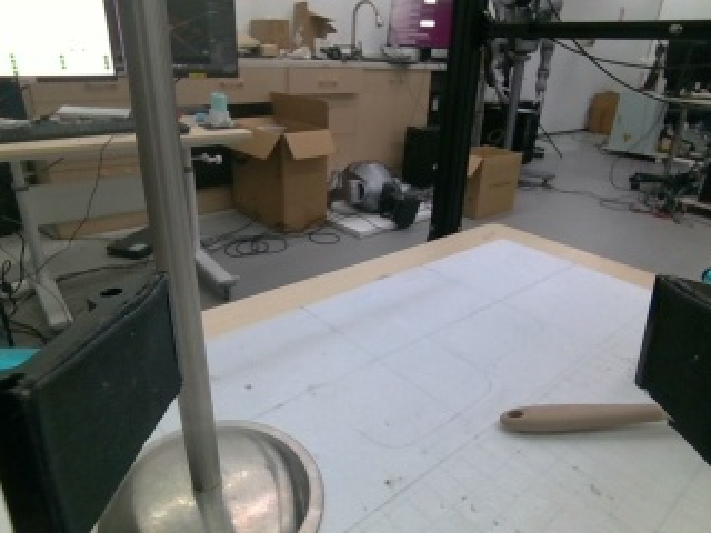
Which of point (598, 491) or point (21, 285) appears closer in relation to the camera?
point (598, 491)

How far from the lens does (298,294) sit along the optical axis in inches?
23.39

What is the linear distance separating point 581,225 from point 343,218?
149.4cm

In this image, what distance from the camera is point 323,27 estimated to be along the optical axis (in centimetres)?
334.5

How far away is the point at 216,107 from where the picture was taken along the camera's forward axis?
5.728 feet

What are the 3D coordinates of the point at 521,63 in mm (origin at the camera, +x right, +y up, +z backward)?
(1278, 1569, -3695)

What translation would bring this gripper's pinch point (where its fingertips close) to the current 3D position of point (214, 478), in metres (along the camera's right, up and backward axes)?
(-0.103, -0.131, -0.201)

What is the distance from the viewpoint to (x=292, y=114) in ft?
9.077

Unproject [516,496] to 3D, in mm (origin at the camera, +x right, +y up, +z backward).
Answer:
(112, -160, -331)

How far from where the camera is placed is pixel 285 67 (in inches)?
113.93

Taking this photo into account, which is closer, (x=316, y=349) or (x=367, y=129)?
(x=316, y=349)

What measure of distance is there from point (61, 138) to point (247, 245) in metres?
1.091

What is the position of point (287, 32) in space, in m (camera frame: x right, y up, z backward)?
(-0.451, 1.564, -3.213)

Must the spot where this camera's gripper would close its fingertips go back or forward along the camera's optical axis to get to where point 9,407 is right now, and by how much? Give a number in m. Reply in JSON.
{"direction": "back", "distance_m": 0.059}

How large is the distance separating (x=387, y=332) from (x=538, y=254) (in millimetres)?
346

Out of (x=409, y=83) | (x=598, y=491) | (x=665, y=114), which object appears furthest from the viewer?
(x=665, y=114)

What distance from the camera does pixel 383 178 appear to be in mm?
2865

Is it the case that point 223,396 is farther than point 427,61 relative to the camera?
No

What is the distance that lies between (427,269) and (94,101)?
6.372 feet

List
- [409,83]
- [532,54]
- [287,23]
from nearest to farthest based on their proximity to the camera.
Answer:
1. [287,23]
2. [409,83]
3. [532,54]

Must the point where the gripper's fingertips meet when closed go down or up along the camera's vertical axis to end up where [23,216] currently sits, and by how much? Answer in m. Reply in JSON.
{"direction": "up", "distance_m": 0.183}

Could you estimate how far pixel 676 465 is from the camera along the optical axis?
36.1cm

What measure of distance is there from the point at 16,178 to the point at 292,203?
123.8 cm

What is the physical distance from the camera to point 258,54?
9.997 feet

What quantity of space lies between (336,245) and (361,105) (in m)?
1.319

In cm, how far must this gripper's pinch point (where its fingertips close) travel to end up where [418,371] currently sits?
35.9

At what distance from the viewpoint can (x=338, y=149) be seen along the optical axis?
3.322 meters
